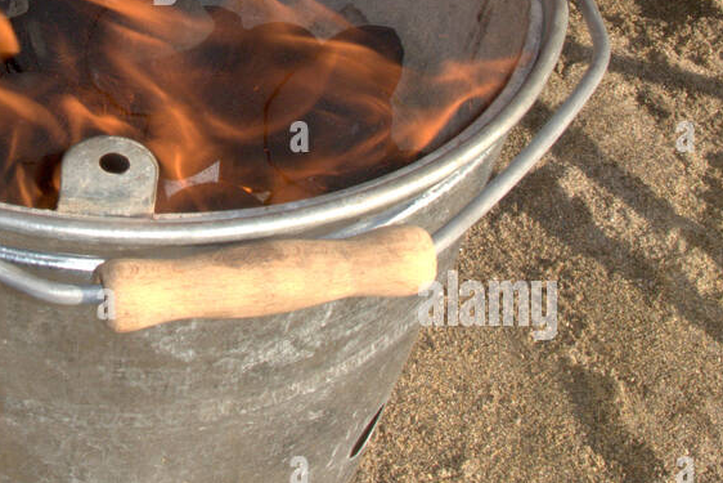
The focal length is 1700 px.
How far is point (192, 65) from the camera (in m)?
0.671
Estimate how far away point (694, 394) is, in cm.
73.5
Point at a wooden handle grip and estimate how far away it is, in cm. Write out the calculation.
Location: (269, 278)
Endpoints: (108, 296), (434, 256)
Size in the image = √((434 - 108)² + (296 - 256)²) = 328 px
True size ≈ 9.0 cm
Distance = focal length · true size / size in the image = 1700 · 9.0 / 328 = 46.6 cm
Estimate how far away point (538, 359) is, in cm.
74.9
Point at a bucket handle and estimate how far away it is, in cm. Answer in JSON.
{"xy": [209, 269], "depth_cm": 46.3}
